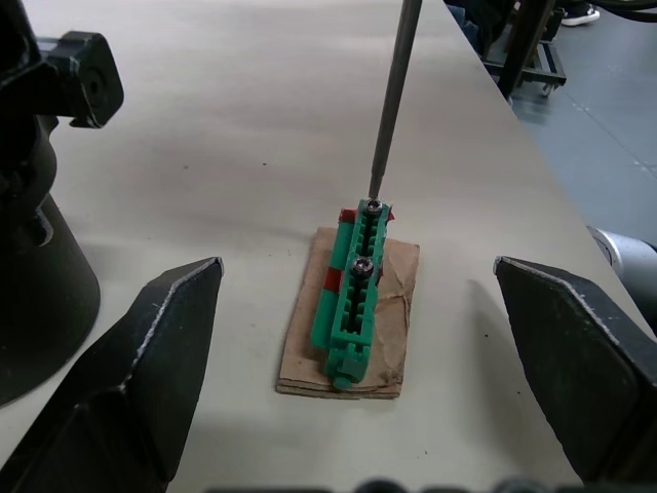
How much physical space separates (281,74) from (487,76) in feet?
0.34

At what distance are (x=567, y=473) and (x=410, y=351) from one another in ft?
0.12

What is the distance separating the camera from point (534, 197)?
0.14 m

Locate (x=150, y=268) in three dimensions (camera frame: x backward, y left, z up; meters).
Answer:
(-0.106, 0.047, -0.006)

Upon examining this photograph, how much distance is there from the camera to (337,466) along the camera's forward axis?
0.08 metres

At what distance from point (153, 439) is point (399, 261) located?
0.07 meters

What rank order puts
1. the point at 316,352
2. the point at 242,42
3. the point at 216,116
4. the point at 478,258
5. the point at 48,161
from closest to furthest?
the point at 48,161
the point at 316,352
the point at 478,258
the point at 216,116
the point at 242,42

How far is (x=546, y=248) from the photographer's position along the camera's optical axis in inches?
4.68

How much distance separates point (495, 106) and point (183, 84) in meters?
0.14

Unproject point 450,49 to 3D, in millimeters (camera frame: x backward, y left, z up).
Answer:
(-230, -70, 111)

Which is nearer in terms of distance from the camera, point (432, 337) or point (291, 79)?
point (432, 337)

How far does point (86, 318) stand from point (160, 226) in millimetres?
33

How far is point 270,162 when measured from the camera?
14.1 cm

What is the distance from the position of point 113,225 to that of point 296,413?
0.08m

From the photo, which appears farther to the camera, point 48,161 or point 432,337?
point 432,337

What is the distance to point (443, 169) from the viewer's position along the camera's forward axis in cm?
14.4

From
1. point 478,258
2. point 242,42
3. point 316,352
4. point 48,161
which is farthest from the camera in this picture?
point 242,42

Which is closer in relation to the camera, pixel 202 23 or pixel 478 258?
pixel 478 258

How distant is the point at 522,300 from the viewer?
88 mm

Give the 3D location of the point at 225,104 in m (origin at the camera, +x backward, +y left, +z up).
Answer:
(-0.168, 0.043, 0.058)

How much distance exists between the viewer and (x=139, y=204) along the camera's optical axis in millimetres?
123

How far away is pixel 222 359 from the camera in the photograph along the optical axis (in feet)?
0.29

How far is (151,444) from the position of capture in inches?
2.48
